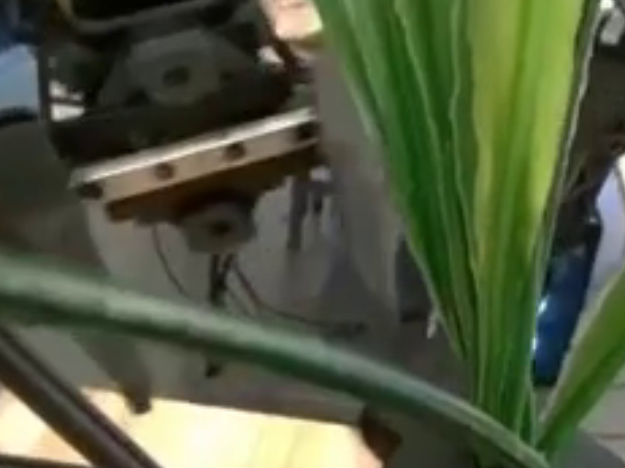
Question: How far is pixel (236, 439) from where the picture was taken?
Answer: Its depth is about 28.0 in.

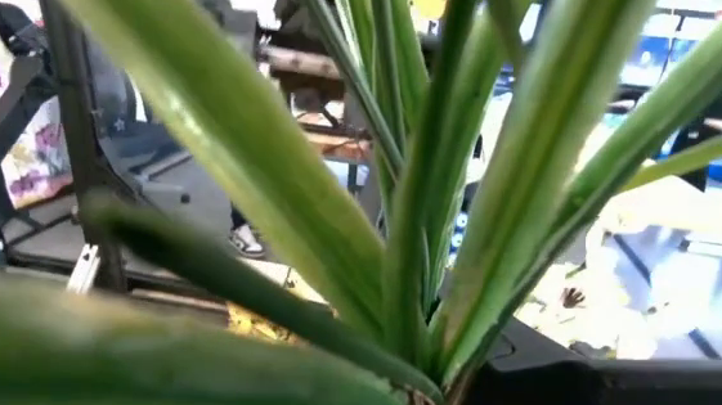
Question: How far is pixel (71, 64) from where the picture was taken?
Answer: Its depth is about 19.9 in.

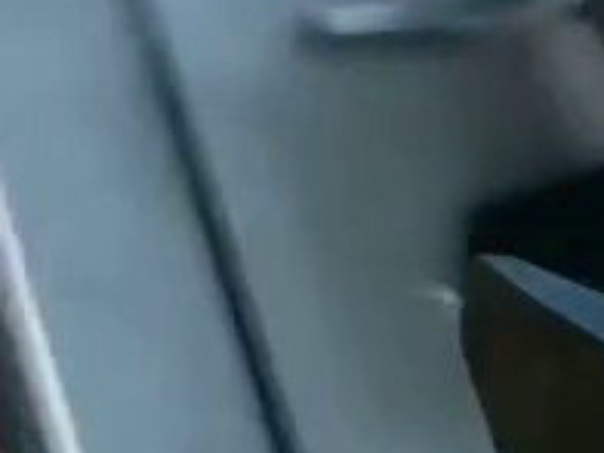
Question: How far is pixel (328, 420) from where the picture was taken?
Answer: Its depth is about 76.2 in.

